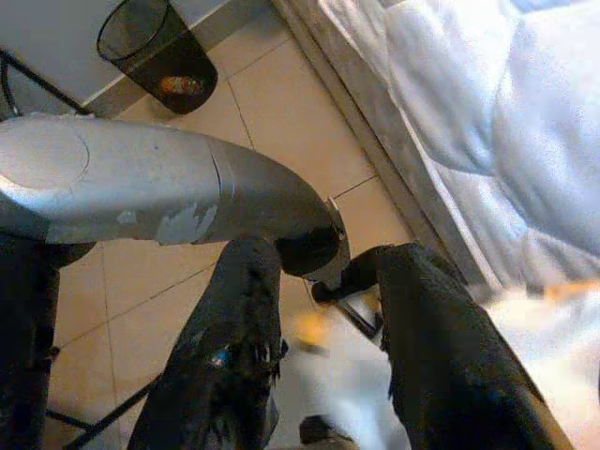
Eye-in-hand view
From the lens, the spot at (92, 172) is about 229 millimeters away.
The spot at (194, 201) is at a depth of 279 millimeters.
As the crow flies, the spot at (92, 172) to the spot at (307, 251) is 253 millimeters.
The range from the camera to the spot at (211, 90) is 1084 millimeters.
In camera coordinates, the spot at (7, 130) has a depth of 211 millimeters.
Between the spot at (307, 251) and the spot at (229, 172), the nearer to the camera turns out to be the spot at (229, 172).
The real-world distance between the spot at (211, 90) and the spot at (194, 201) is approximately 900 millimeters.
